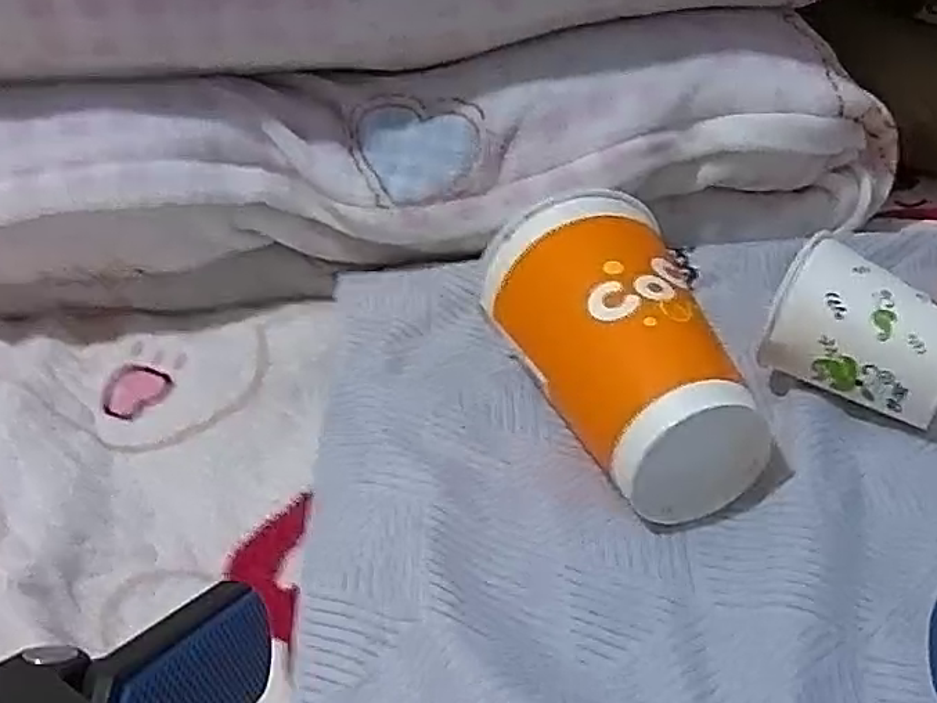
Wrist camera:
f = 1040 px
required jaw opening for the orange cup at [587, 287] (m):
0.066
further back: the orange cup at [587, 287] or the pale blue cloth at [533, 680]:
orange cup
